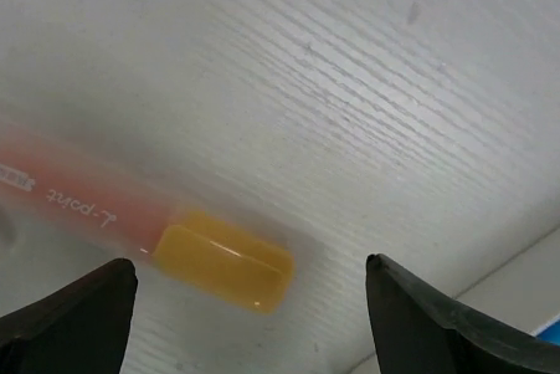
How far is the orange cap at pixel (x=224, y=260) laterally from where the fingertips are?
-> Left by 0.009 m.
